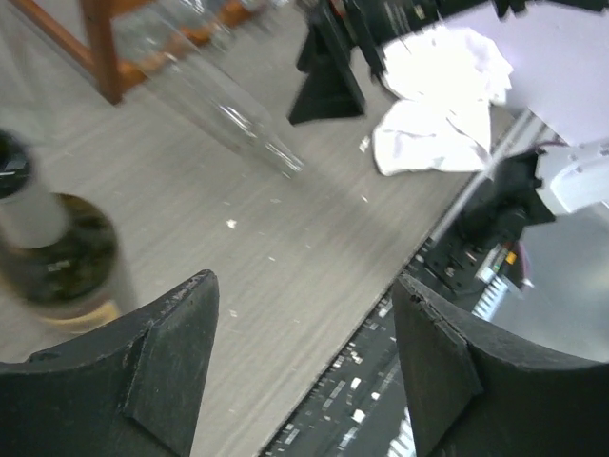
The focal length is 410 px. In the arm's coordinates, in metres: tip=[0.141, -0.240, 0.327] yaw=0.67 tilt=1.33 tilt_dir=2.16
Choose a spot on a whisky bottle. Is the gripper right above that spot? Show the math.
Whisky bottle: at (56, 262)
Spot straight below the gripper: (217, 375)
Gap right in the image ≈ -0.111 m
Gap up in the image ≈ 0.033 m
Image right, in the arm's axes = (cos(yaw), sin(yaw)) = (cos(0.67), sin(0.67)) = (0.784, 0.621)
Image up, in the arm's axes = (-sin(yaw), cos(yaw)) = (-0.621, 0.784)
Move = gap right * image right + gap up * image up = -0.111 * (0.784, 0.621) + 0.033 * (-0.621, 0.784) = (-0.108, -0.043) m
Goal = tip + move = (0.141, -0.240) + (-0.108, -0.043) = (0.033, -0.283) m
Distance to move = sqrt((-0.108)^2 + (-0.043)^2) = 0.116 m
Lined up (within 0.02 m)? 0.116 >= 0.02, so no
